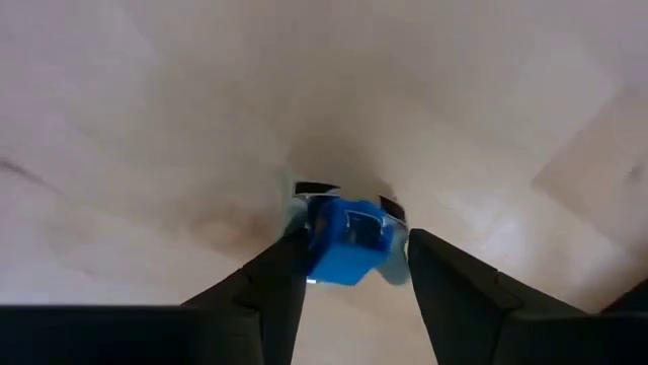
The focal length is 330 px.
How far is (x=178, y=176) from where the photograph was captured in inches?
4.85

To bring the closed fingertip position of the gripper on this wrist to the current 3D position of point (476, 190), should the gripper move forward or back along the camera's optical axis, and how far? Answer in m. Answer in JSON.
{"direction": "forward", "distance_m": 0.030}

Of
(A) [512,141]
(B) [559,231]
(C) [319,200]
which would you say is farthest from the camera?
(B) [559,231]

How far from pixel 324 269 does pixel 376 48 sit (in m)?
0.074

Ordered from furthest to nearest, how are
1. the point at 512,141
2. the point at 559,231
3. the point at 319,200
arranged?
the point at 559,231
the point at 512,141
the point at 319,200

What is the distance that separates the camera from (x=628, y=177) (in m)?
0.145

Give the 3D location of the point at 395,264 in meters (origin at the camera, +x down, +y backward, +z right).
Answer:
(0.028, -0.118, 0.025)

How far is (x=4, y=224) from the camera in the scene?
125mm

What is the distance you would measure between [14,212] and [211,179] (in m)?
0.075

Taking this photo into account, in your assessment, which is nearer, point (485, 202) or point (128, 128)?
point (128, 128)

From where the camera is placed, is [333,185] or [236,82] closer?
[236,82]

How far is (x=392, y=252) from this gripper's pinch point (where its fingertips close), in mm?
13

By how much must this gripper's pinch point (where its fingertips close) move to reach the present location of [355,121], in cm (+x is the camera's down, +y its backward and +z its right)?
(-4.3, -1.0, 0.0)

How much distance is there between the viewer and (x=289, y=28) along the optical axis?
0.103 m

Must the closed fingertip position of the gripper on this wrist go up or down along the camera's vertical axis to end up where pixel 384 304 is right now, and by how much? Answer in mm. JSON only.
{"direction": "down", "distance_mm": 41}

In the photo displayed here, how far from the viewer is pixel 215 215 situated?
132 millimetres

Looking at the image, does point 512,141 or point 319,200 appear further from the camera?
point 512,141

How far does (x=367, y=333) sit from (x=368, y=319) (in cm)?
1.1

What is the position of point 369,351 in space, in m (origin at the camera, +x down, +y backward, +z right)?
(0.093, -0.183, 0.024)

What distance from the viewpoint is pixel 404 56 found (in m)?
0.111

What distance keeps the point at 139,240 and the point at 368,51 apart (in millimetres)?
116

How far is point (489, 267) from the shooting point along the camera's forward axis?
0.077 metres

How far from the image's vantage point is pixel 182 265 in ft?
0.467

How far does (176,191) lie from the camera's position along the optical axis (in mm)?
126

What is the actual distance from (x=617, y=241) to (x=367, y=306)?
130 millimetres

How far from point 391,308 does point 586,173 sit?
10.9cm

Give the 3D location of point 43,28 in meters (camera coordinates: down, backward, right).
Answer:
(-0.047, -0.097, -0.085)
